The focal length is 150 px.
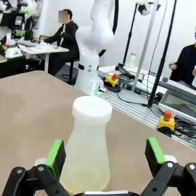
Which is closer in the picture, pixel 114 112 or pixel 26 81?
pixel 114 112

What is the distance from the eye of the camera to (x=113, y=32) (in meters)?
0.703

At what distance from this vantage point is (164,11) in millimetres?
2029

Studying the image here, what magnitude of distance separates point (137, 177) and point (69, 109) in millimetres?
300

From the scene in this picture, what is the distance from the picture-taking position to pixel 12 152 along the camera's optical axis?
28.2 centimetres

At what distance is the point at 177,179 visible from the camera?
0.091 m

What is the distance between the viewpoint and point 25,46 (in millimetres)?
1838

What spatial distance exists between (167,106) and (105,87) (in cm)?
41.9

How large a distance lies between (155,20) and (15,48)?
7.223 ft

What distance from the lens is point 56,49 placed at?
73.97 inches

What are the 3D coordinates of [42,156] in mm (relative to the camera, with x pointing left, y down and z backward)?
(124, 128, -295)

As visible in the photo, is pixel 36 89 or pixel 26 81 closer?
pixel 36 89

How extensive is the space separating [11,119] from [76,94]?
0.922 feet

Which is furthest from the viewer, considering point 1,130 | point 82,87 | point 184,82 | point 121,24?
point 121,24

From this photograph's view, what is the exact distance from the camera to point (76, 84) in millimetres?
859

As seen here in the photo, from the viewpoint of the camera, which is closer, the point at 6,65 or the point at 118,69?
the point at 118,69

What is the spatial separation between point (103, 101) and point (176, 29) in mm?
2541

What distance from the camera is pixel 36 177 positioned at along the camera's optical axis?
0.303 ft

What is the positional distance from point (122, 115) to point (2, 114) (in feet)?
1.300

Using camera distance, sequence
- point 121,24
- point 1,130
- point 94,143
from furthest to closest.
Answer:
point 121,24, point 1,130, point 94,143

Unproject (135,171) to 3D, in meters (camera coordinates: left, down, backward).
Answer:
(-0.082, 0.164, -0.294)

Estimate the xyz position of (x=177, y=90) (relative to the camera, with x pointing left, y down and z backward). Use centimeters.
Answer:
(-63.5, -6.0, -107.3)

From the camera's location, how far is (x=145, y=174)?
0.940ft
